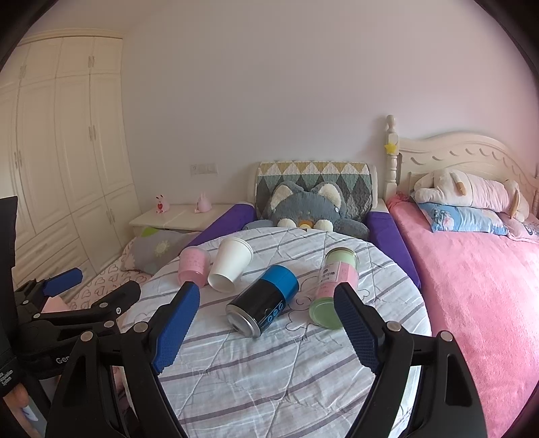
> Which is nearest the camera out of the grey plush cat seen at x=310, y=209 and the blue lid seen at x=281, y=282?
the blue lid
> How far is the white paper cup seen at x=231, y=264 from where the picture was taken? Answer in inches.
14.5 in
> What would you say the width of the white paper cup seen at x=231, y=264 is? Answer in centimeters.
5.8 cm
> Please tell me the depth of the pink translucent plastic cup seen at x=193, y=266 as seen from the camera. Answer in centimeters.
36.8 cm
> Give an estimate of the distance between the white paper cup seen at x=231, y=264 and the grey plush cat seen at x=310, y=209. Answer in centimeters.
70.0 cm
